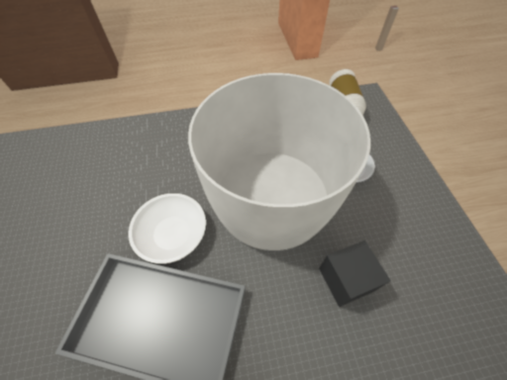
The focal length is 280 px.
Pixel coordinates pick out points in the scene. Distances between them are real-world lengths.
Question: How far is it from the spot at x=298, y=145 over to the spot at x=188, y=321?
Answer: Approx. 32.2 cm

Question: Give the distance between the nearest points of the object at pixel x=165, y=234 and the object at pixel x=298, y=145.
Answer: Approx. 1.7 cm

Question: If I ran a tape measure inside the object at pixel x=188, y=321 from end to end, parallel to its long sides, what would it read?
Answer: Approx. 19.2 cm

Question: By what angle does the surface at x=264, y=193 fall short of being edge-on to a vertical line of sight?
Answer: Approx. 90 degrees

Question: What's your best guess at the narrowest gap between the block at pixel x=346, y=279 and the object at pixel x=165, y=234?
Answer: Approx. 17.3 cm

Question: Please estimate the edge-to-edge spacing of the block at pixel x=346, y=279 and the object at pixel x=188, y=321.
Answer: Approx. 11.0 cm

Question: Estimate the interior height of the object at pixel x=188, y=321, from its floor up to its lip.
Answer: Approx. 1.9 cm

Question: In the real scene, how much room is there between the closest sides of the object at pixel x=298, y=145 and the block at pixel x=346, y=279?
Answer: Approx. 3.4 cm

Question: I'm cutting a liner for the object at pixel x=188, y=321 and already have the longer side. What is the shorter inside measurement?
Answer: Approx. 11.7 cm

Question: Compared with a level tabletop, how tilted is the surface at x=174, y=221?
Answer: Approx. 2 degrees

